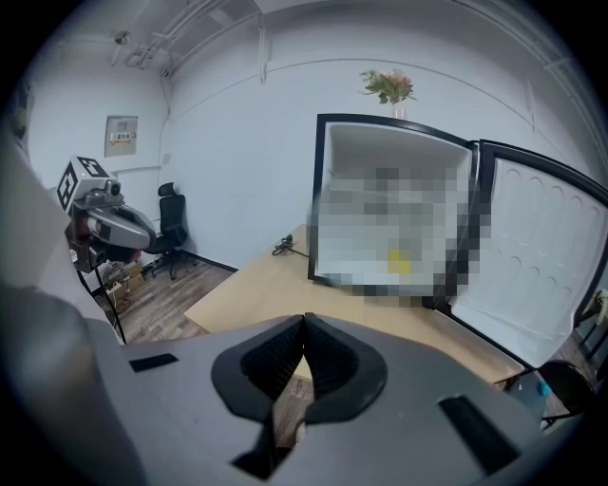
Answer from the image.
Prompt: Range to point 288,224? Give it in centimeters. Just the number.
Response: 122.7

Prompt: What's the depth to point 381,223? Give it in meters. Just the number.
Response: 0.334

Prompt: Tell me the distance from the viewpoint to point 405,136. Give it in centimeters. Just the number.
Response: 24.4

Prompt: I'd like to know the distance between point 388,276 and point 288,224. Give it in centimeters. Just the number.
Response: 96.6

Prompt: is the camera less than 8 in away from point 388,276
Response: nope

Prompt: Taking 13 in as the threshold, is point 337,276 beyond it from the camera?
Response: yep

